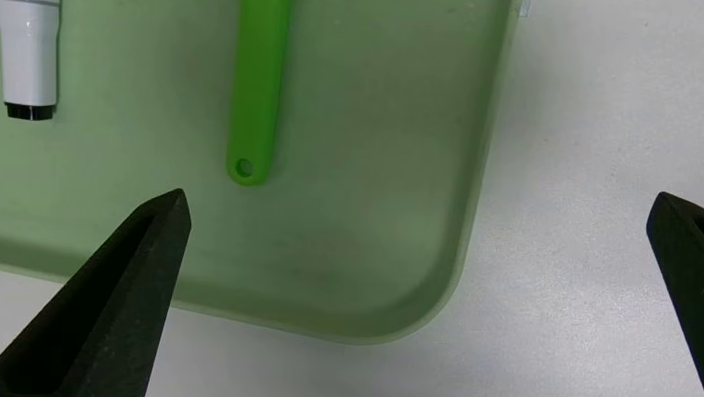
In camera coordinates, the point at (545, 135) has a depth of 0.189 meters.
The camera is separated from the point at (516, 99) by 0.189 meters.
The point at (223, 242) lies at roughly 0.211 meters from the camera.
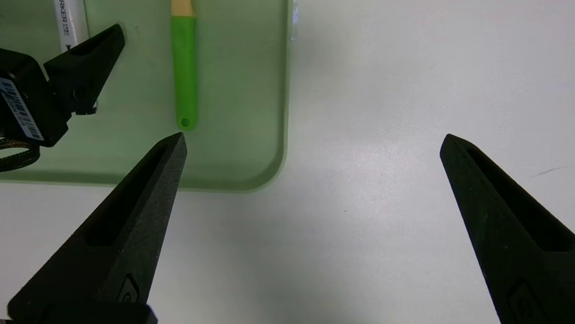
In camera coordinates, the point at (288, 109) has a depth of 0.241 meters.
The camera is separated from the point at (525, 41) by 0.230 meters.
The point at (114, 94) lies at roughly 0.244 meters from the camera.
